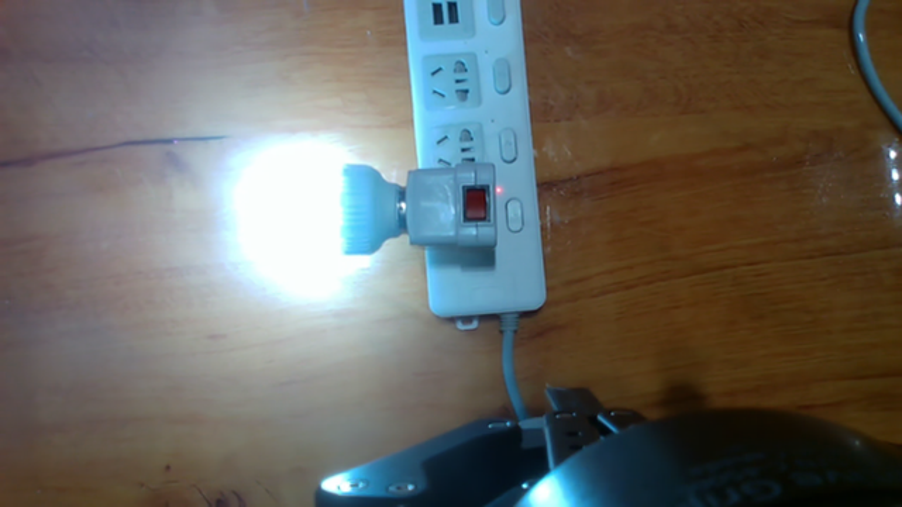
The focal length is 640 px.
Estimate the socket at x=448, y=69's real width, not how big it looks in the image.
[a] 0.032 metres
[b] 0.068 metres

a

